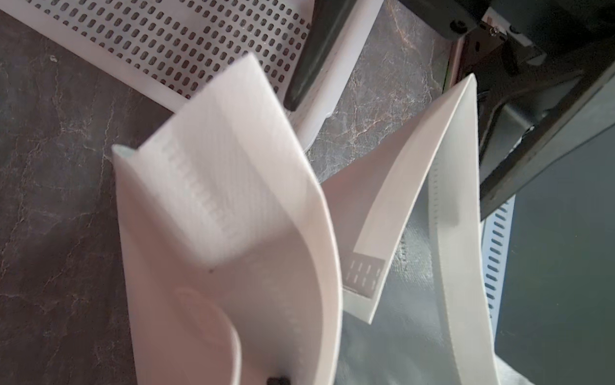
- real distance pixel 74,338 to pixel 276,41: 35.1 cm
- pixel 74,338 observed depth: 27.2 cm
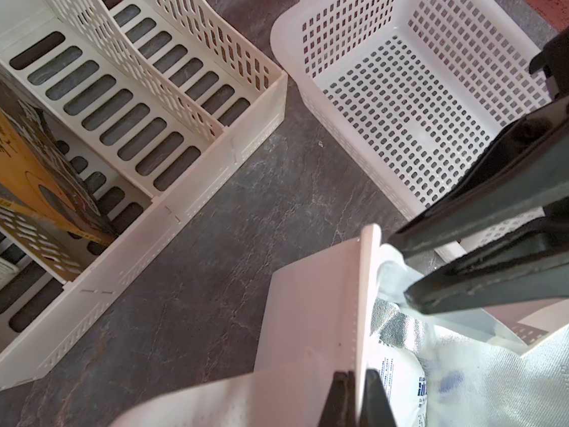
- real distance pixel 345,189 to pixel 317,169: 4.1 cm
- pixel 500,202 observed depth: 7.6 cm
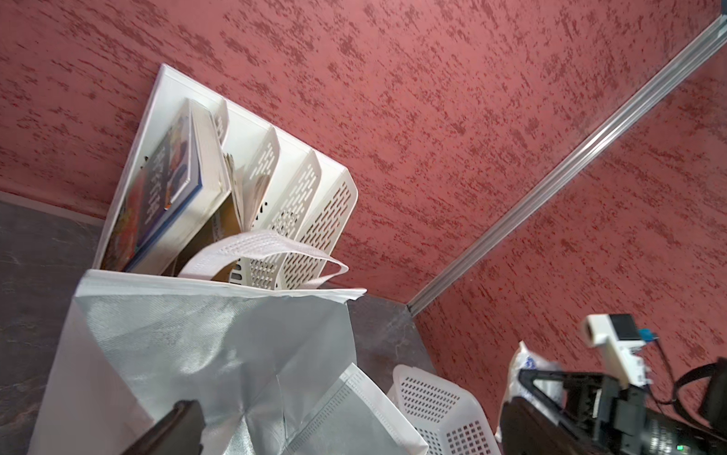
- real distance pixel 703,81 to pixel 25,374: 122.5 cm
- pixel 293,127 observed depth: 52.4 cm
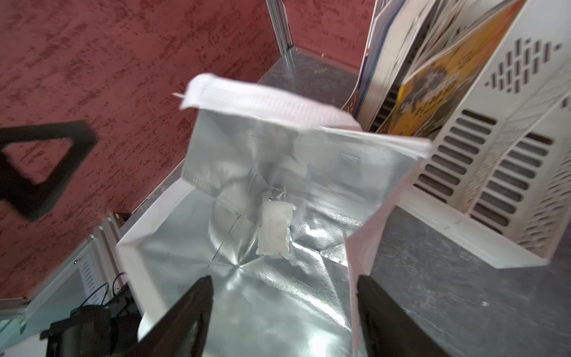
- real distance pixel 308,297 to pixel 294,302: 2.6 cm
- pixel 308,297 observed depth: 33.8 cm
